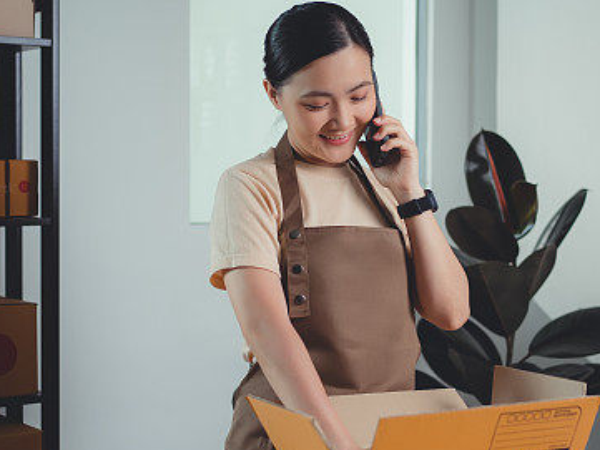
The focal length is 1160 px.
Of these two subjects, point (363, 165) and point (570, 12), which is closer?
point (363, 165)

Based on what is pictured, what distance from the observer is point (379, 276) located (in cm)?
206

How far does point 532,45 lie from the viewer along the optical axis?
12.8 ft

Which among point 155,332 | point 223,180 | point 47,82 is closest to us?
point 223,180

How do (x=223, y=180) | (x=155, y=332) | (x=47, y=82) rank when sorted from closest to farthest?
(x=223, y=180) < (x=47, y=82) < (x=155, y=332)

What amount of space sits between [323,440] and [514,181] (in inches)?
76.1

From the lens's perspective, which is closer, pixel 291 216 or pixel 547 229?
pixel 291 216

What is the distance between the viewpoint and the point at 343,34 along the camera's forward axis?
1.95 metres

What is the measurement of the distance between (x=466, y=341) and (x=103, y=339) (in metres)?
1.07

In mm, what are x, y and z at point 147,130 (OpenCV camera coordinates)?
(-460, -285, 3531)

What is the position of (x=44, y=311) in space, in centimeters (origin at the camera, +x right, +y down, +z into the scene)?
(-66, 22, 302)

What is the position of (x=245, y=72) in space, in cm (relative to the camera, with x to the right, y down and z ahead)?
(-18, -49, 377)

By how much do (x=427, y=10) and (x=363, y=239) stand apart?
7.45 feet

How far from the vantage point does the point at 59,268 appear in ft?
10.1

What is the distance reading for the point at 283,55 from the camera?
1.97 meters

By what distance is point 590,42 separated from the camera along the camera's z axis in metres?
3.68

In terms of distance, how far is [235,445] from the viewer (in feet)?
6.85

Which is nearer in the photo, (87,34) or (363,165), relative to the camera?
(363,165)

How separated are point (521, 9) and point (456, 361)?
1.33 m

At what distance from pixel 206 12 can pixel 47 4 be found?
76 centimetres

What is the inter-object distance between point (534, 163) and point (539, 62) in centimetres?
34

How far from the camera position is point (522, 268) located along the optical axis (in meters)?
3.20

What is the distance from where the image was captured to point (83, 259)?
3433 mm
